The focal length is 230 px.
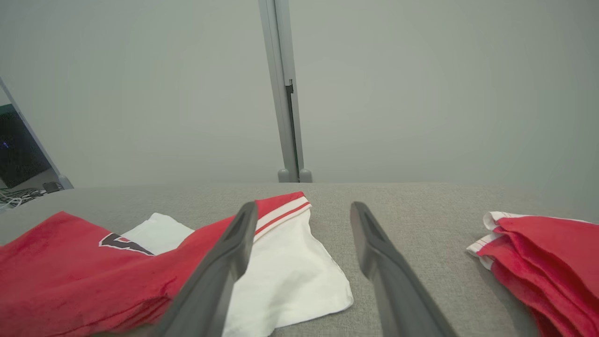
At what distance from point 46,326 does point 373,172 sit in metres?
0.698

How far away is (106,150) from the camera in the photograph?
837mm

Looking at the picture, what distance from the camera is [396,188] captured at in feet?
1.217

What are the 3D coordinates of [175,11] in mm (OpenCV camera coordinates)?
(-318, -451, 579)

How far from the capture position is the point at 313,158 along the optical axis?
2.339 feet

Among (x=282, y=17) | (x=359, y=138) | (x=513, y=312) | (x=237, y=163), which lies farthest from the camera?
(x=237, y=163)

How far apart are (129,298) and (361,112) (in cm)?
60.7

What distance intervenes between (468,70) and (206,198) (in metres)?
0.644

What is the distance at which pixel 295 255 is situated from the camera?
0.232 m

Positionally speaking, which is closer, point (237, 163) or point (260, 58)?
point (260, 58)

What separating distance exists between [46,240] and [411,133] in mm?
739

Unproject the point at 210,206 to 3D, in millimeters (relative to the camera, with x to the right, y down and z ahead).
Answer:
(-138, 32, 360)

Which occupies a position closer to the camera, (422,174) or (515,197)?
(515,197)

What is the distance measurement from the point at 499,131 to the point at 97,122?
1242 mm

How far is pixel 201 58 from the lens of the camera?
0.627 meters

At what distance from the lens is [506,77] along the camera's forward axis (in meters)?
0.515

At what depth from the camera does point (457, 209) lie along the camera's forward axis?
30.5 centimetres

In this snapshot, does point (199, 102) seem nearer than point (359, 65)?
No

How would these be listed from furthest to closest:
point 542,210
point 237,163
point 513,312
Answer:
point 237,163, point 542,210, point 513,312

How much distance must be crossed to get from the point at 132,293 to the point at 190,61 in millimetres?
654

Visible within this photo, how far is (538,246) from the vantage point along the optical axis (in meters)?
0.175

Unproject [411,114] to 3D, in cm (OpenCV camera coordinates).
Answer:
(29.7, -18.7, 59.6)

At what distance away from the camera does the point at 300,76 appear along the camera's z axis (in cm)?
60.3
